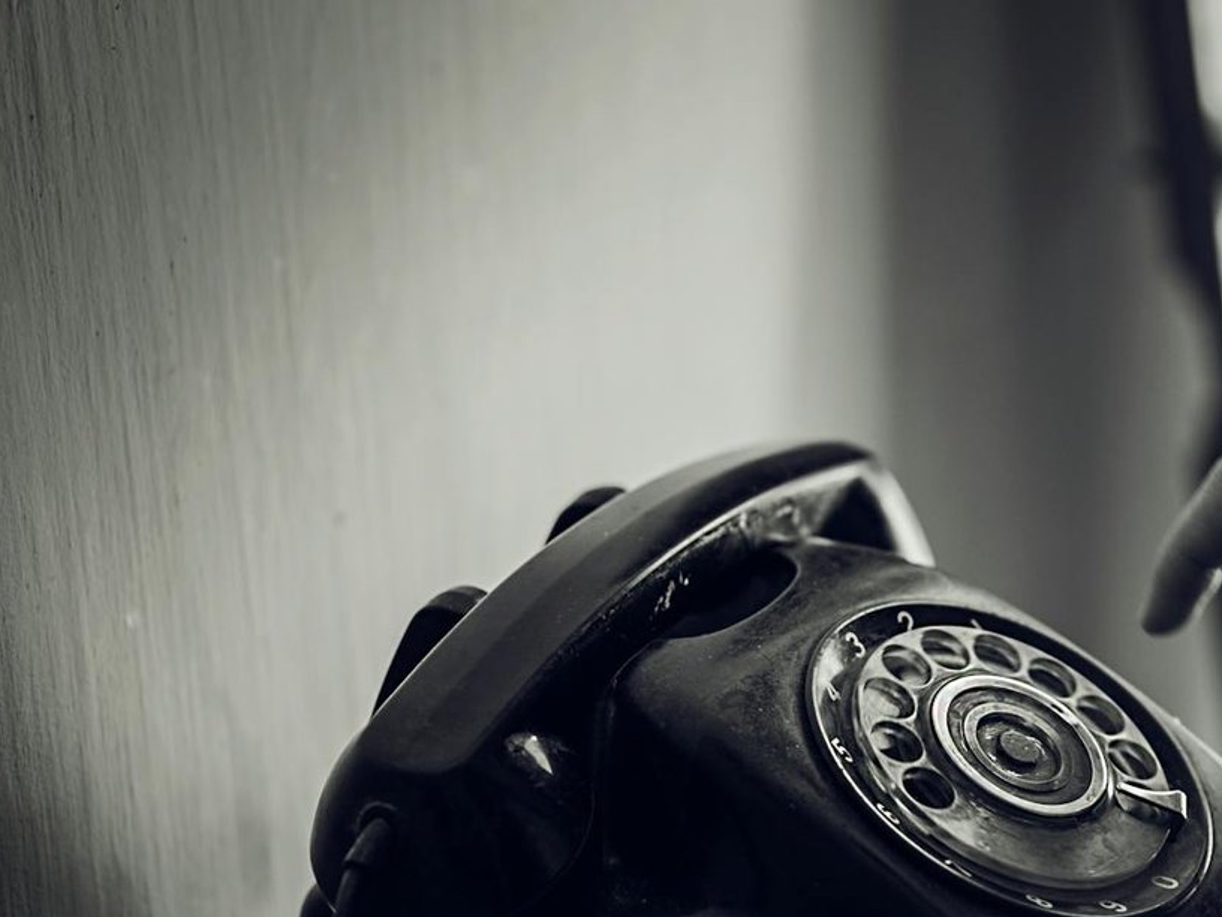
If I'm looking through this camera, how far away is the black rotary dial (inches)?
27.2 inches

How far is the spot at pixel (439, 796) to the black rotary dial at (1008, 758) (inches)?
5.0 inches

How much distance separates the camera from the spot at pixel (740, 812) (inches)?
25.4 inches

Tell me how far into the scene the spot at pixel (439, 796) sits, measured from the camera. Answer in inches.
24.8 inches

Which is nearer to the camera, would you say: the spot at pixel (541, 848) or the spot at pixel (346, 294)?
the spot at pixel (541, 848)

